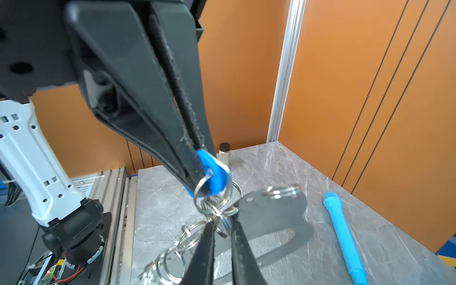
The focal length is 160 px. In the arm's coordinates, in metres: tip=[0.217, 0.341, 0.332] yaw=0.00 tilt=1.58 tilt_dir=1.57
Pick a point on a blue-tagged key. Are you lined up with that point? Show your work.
Blue-tagged key: pixel (214, 172)
Spot straight below the gripper: (220, 228)
Offset right in the image ≈ -0.005 m
Offset up in the image ≈ -0.005 m (measured parallel to the ground, though from here the point appears above the landing spot)
Image right, in the arm's axes = (cos(yaw), sin(yaw)) = (cos(0.00), sin(0.00)) = (1.000, 0.000)
Image up, in the arm's axes = (-sin(yaw), cos(yaw)) = (0.000, 1.000)
Move = offset right · image right + offset up · image up = -0.005 · (1.000, 0.000) + (-0.005) · (0.000, 1.000) = (-0.005, -0.005) m
Goal = tip + move = (0.217, 0.341) + (-0.005, -0.005) = (0.212, 0.336) m
Length of the move = √((-0.005)² + (-0.005)²) = 0.007 m
Lined up (within 0.02 m)? 0.007 < 0.02, so yes
